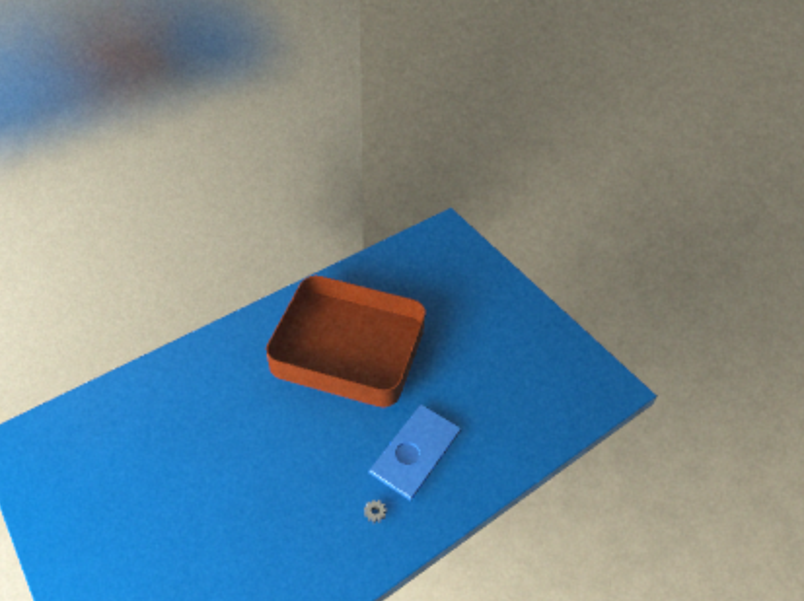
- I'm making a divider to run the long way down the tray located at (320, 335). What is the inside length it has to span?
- 8.4 in
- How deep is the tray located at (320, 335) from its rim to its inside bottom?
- 1.8 in
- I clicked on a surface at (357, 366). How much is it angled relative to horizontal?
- 0 degrees
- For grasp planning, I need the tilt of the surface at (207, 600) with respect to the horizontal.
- 0 degrees
